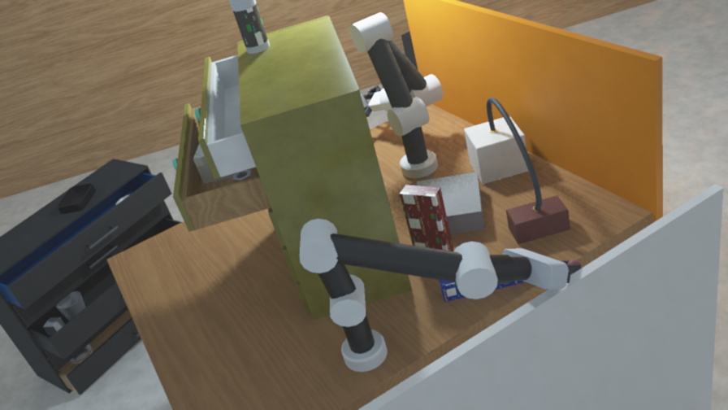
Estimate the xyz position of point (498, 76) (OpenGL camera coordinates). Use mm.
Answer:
(357, 340, -1862)

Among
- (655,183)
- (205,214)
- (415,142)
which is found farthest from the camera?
(415,142)

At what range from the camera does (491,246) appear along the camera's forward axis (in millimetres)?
1614

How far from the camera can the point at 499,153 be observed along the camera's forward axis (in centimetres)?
178.1

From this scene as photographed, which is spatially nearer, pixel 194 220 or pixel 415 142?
pixel 194 220

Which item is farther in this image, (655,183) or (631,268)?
(655,183)

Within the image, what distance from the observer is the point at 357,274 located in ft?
4.935

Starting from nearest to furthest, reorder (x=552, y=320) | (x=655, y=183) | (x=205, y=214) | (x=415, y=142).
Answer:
(x=552, y=320), (x=205, y=214), (x=655, y=183), (x=415, y=142)

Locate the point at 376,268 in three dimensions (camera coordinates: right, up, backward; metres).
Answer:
(0.022, -0.110, -1.228)

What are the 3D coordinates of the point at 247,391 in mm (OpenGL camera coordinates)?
(-236, -378, -1421)

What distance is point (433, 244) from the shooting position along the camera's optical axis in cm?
159.1

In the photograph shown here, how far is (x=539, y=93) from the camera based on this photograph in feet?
5.700

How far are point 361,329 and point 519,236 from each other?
1.495 ft

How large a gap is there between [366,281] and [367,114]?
28.69 inches

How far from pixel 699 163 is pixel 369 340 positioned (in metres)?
1.878

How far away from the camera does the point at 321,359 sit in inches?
56.94

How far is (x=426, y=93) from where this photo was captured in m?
1.938

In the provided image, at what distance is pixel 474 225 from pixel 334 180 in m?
0.443

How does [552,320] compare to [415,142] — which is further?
[415,142]

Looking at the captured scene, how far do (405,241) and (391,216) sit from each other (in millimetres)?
276

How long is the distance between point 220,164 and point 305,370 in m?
0.453

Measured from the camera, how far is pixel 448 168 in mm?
1927

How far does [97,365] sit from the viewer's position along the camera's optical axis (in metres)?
2.463
